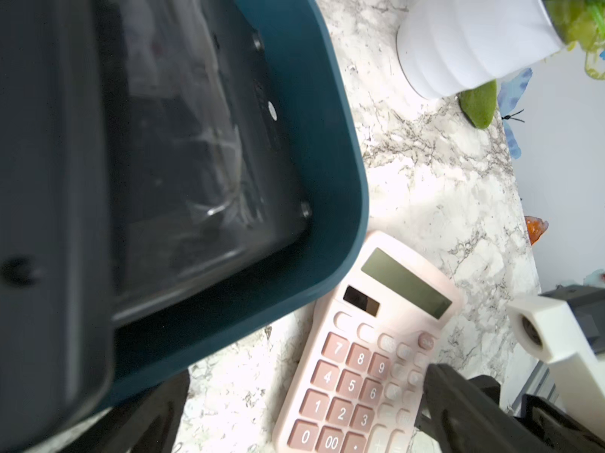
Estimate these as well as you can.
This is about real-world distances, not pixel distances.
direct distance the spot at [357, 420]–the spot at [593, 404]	0.13 m
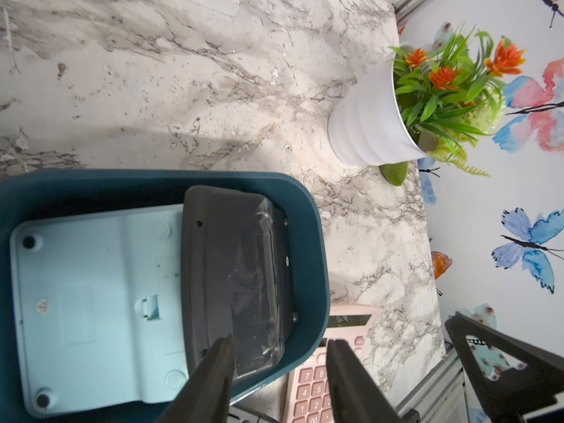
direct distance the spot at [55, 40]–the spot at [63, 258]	0.17 m
